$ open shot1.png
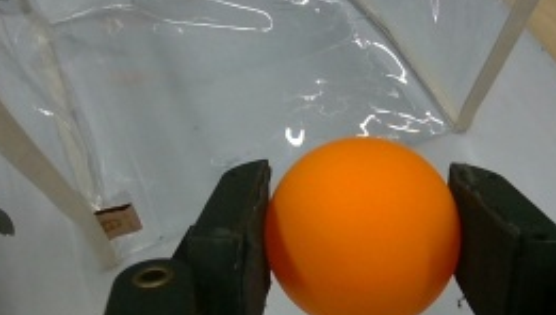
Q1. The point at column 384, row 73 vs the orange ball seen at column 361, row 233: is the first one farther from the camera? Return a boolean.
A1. true

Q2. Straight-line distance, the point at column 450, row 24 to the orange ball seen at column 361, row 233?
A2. approximately 13.1 in

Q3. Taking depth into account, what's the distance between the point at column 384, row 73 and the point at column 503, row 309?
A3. approximately 11.3 in

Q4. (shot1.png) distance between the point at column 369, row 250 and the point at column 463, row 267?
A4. approximately 0.9 in

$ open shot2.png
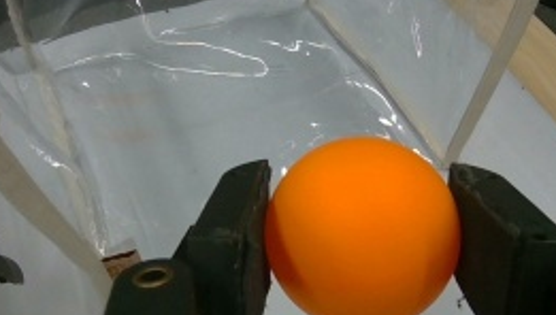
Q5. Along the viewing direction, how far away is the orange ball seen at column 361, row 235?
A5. approximately 3.2 in

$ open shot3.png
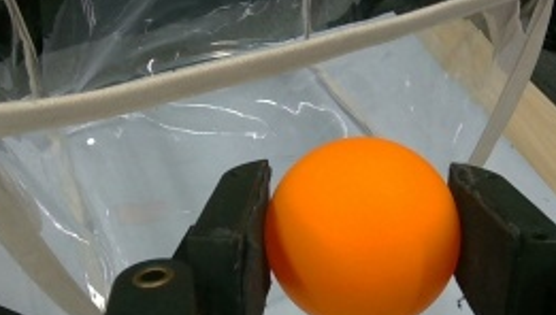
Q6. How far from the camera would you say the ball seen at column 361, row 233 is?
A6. approximately 3.2 in

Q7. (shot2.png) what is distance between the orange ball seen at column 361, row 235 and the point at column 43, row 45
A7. approximately 15.0 in

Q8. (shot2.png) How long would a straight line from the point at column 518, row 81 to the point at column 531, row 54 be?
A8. approximately 2.7 in

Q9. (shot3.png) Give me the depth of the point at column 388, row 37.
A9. approximately 6.4 in

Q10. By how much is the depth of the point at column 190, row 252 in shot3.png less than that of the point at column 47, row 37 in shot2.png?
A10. 12.1 in

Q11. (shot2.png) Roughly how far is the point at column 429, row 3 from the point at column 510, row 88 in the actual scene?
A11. approximately 4.6 in

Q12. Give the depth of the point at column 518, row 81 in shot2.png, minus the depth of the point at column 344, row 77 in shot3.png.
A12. -2.4 in

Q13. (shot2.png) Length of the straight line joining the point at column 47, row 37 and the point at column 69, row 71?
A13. approximately 1.2 in

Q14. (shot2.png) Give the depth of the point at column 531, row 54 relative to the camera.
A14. approximately 16.7 in

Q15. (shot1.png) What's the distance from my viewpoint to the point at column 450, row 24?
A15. approximately 14.3 in

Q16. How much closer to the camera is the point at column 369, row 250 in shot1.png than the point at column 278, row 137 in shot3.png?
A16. 12.5 in

